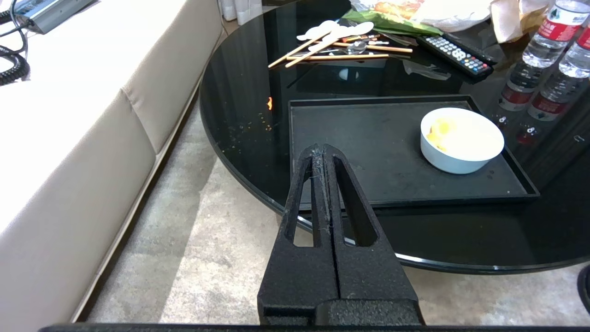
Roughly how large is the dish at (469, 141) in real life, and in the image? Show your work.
Actual span ~ 12.4 cm
Opposite edges: (420, 141), (504, 141)
Span in pixels = 504 - 420 = 84 px
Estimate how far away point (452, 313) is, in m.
0.757
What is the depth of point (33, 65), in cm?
78.2
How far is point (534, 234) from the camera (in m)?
0.408
